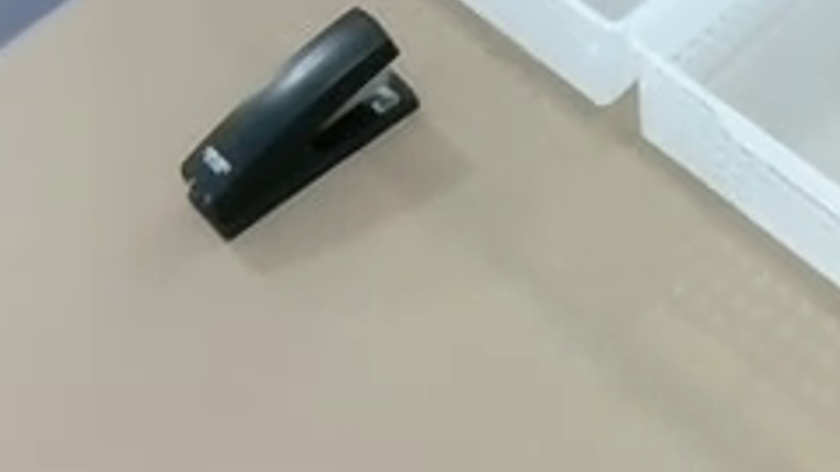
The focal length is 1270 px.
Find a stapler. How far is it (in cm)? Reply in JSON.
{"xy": [306, 113], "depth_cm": 56.2}
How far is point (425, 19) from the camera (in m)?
0.656
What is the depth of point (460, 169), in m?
0.607
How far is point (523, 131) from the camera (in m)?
0.621
